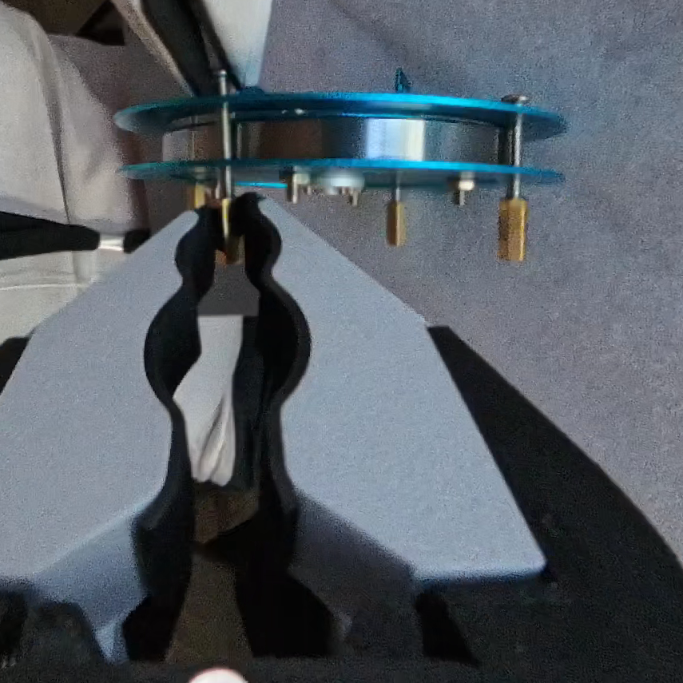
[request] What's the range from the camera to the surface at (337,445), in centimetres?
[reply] 8.1 centimetres
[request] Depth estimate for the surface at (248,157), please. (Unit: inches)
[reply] 4.9 inches
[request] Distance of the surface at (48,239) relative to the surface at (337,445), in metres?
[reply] 0.302 metres
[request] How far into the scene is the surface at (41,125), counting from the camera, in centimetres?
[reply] 33.9 centimetres
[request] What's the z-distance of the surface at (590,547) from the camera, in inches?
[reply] 2.9 inches
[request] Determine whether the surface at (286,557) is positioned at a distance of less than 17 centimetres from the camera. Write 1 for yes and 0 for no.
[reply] 1
